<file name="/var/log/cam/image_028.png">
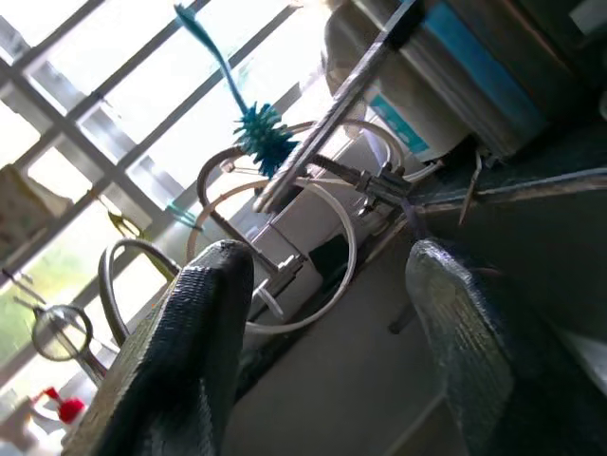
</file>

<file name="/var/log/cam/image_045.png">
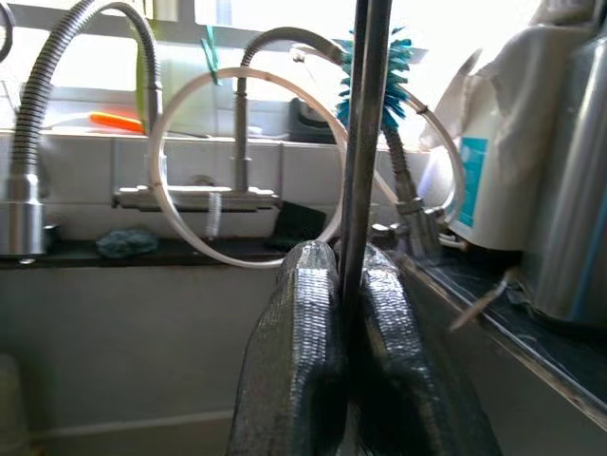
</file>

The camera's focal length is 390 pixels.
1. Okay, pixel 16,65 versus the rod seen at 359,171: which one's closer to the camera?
rod seen at 359,171
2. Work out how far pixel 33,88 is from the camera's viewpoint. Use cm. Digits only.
24.5
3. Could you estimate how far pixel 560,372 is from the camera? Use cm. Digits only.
26.5
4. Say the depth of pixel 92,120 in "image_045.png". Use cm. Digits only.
47.4
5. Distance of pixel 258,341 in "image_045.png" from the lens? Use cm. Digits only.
6.4
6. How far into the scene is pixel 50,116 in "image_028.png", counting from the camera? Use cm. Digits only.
58.1
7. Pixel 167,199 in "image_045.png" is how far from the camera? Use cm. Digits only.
40.9
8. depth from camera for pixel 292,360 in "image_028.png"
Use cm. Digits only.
53.1
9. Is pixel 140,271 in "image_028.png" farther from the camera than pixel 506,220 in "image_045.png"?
yes
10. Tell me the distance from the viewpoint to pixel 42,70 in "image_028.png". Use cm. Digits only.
59.3
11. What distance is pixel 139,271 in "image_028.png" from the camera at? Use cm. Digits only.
58.7
